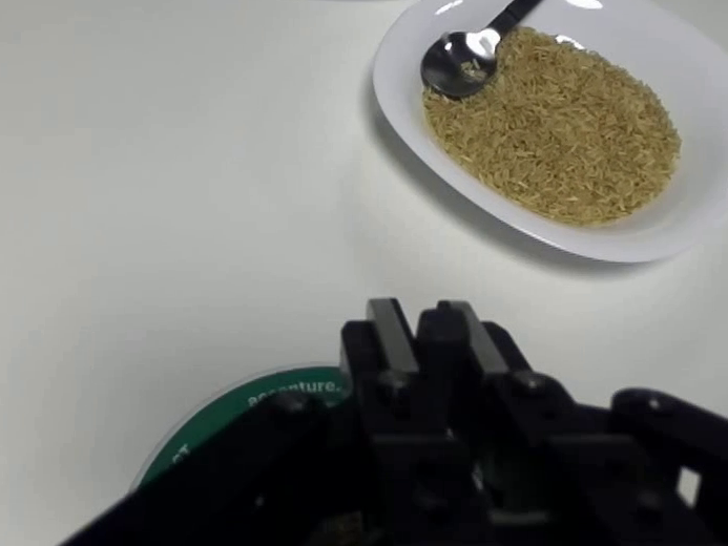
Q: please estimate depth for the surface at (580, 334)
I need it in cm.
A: 38.4 cm
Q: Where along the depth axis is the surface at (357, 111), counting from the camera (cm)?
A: 43.7 cm
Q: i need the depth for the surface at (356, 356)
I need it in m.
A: 0.143 m
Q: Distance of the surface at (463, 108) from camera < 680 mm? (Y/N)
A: Y
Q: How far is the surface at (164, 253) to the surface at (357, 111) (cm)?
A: 15.1 cm
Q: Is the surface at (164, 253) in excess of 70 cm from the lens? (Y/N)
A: N
